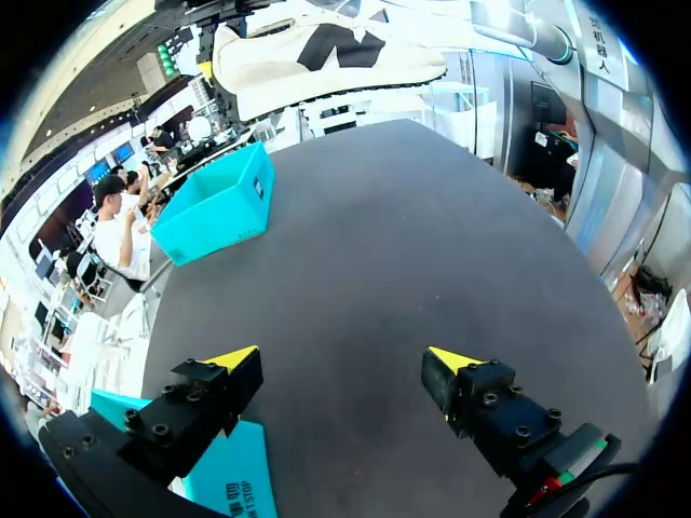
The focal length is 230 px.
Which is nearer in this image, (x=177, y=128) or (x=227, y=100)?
(x=227, y=100)

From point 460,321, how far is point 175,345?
0.52 metres

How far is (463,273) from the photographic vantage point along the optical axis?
1.073 feet

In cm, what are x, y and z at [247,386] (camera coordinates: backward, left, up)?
(-8.3, 4.1, -5.3)

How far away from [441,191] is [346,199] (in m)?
0.23

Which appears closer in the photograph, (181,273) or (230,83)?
(230,83)

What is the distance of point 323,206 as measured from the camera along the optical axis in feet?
1.74

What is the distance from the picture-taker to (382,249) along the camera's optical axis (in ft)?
1.31

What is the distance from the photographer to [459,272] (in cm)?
33.0

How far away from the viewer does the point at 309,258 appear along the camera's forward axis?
16.76 inches

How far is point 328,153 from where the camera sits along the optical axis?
763 millimetres

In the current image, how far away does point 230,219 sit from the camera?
468 mm

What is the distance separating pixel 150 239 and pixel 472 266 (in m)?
1.76

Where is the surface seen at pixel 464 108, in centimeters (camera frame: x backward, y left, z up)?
(-209.2, -154.0, 197.9)

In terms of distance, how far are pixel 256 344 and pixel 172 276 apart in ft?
1.31

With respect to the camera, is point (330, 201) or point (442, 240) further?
point (330, 201)

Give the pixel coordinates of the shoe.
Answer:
(324, 49)

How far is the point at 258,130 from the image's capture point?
6.962 feet
